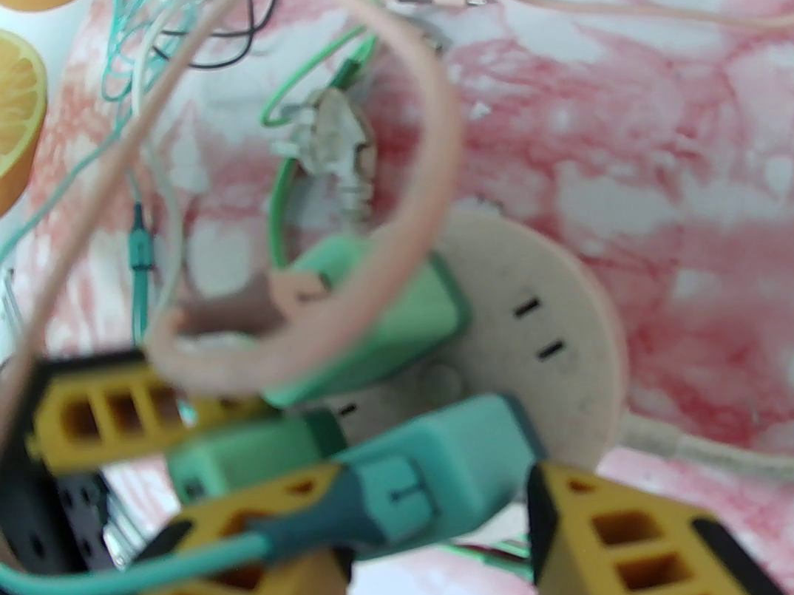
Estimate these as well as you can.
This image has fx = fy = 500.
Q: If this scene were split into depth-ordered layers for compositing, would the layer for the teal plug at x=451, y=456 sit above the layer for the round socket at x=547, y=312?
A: yes
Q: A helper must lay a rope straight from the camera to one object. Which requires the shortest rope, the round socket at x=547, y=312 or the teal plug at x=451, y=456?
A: the teal plug
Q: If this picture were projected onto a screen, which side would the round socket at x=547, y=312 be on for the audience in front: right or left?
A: right
